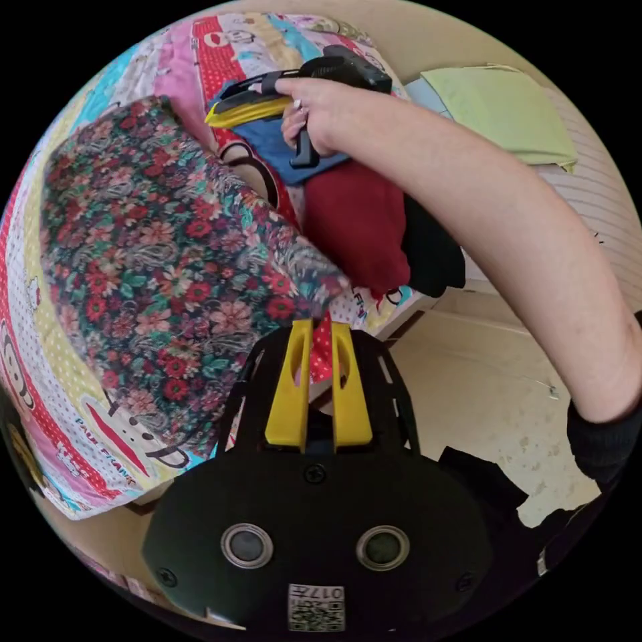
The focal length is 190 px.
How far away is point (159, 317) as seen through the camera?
0.507ft

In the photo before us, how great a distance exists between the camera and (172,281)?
0.16 metres

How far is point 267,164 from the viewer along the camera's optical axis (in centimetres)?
20.3

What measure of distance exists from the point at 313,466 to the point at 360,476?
0.047 ft

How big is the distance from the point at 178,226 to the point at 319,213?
194mm

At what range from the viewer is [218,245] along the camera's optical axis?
18.2 cm

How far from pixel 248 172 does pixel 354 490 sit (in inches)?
12.23

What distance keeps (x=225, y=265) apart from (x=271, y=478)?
0.21 m

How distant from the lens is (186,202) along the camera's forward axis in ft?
0.49

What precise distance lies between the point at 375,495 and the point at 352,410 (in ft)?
0.11

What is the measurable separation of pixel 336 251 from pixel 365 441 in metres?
0.26

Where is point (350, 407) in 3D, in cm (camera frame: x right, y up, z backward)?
(1.1, -3.2, -7.2)

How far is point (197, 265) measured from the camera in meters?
0.17

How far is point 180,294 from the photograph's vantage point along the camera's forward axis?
166mm

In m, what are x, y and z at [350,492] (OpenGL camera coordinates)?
(0.008, -0.046, -0.041)

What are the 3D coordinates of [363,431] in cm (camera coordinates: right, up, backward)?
(1.5, -3.8, -6.4)

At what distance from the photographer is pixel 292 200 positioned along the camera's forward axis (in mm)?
239

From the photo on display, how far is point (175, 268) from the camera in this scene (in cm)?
15.9
